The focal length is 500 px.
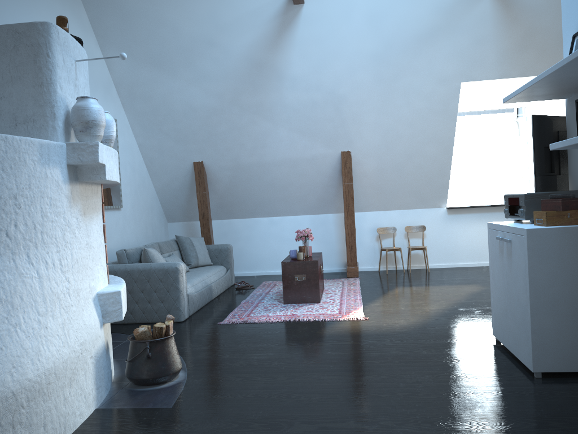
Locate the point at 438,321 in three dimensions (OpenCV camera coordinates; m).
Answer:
(1.37, 0.96, 4.60)

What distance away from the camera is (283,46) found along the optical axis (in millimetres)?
6255

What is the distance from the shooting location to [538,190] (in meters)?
3.84

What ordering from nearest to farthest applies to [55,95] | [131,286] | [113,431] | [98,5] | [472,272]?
[113,431] < [55,95] < [131,286] < [98,5] < [472,272]

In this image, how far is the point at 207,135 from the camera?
722 centimetres

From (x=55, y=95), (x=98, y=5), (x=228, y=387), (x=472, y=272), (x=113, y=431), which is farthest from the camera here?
(x=472, y=272)

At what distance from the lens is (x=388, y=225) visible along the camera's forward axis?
316 inches

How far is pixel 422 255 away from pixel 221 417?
5.79m

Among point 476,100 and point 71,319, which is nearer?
point 71,319

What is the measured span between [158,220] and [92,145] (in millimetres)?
5162

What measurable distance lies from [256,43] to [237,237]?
3277 mm

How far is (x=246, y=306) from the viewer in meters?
5.78

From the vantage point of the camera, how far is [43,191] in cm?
276

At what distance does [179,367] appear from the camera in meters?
3.46

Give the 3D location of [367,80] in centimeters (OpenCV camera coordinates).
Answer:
(102, -177, 651)

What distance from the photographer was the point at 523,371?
320 centimetres

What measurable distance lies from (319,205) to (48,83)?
544cm

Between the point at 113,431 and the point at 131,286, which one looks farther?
the point at 131,286

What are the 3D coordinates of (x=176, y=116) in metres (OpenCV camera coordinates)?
(-1.58, -1.41, 7.02)

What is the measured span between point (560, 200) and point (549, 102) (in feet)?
16.2

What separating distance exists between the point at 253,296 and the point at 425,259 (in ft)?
9.80

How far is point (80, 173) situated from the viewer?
3.10 meters

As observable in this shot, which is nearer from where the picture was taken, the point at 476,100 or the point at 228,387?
the point at 228,387
